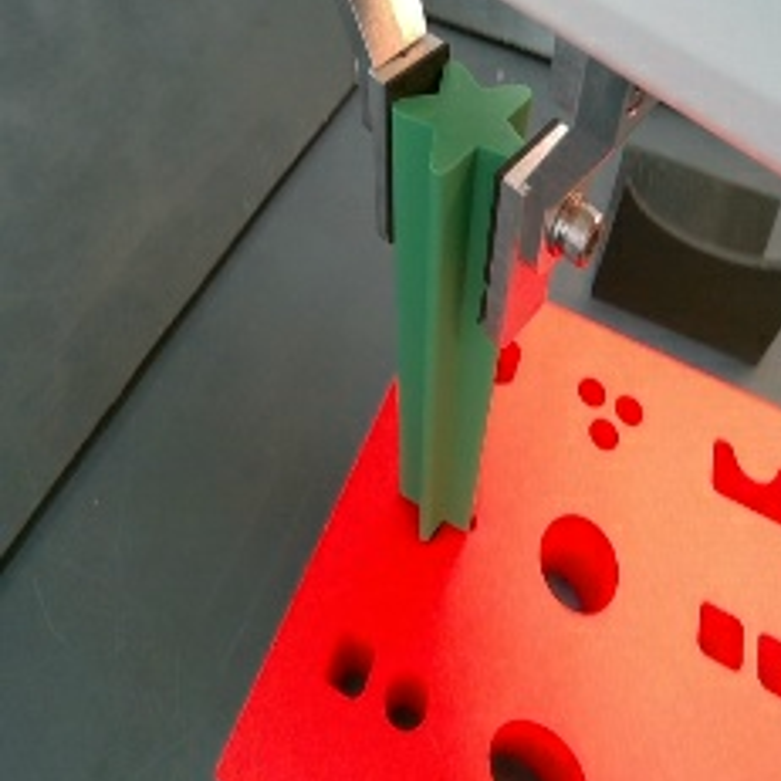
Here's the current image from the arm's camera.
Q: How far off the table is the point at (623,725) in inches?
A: ~1.9 in.
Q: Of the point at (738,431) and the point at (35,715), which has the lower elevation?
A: The point at (35,715).
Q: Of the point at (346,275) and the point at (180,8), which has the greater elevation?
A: The point at (180,8).
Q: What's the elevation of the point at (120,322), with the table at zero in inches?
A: ~0.9 in.
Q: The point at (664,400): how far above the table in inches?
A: ~1.9 in.
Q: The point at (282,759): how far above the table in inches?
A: ~1.9 in.
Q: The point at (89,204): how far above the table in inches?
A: ~2.3 in.
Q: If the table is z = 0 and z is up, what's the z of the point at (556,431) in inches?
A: ~1.9 in.
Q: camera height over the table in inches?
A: ~10.6 in.
